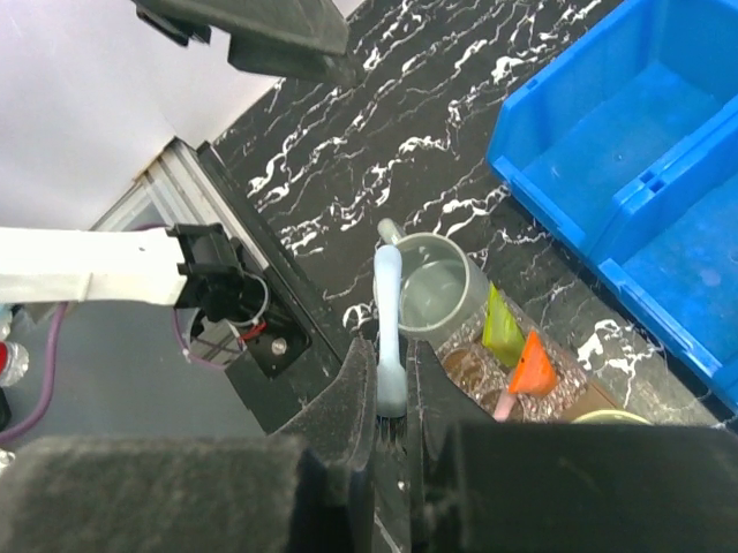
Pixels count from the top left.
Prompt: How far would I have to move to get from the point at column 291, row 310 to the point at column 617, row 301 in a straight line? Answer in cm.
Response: 37.0 centimeters.

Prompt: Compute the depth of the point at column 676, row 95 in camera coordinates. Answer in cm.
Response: 51.2 centimeters.

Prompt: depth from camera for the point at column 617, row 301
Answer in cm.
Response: 47.4 centimeters.

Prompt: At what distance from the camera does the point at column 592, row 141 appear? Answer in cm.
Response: 53.2 centimeters.

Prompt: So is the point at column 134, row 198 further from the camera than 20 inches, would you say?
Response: Yes.

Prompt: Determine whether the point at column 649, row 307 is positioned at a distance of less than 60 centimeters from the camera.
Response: Yes.

